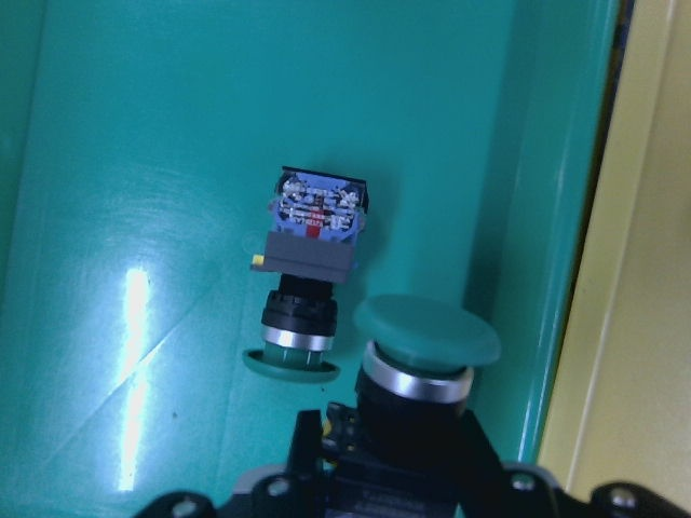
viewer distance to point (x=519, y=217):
20.5 cm
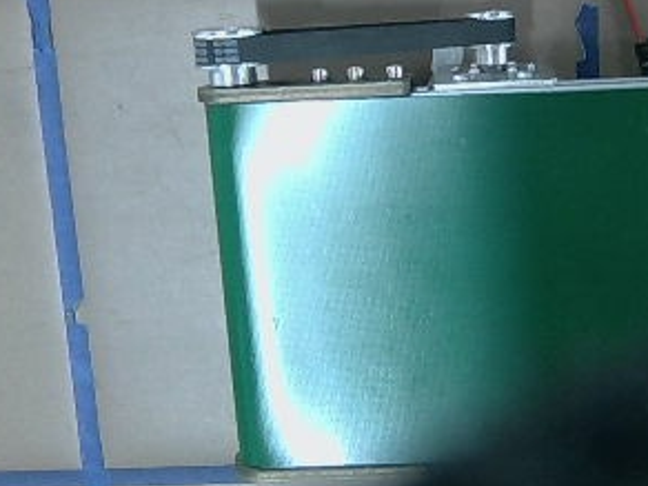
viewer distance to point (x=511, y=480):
16.2 cm
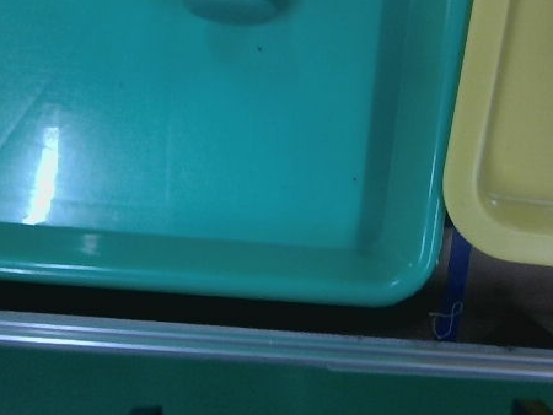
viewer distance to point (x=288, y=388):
21.3 cm
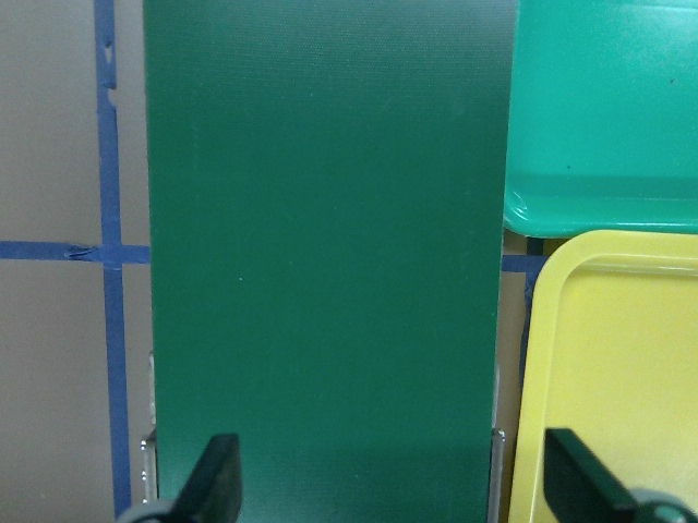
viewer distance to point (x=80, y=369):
28.5 cm
